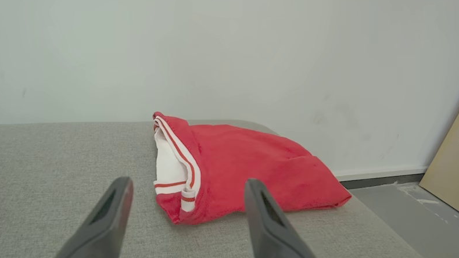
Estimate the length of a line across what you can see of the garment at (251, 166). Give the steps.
True span ≈ 19.5 cm
Opposite edges: (156, 168), (326, 166)
Span in the image = √((326 - 156)² + (168 - 166)²) = 170 px
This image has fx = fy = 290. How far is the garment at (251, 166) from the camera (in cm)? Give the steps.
Depth = focal length × true span / span in the image = 290 × 19.5 / 170 = 33.3 cm
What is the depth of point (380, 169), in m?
0.961
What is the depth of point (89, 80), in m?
0.596
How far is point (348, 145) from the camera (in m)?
0.865
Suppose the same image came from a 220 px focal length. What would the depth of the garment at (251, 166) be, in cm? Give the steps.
Depth = focal length × true span / span in the image = 220 × 19.5 / 170 = 25.2 cm
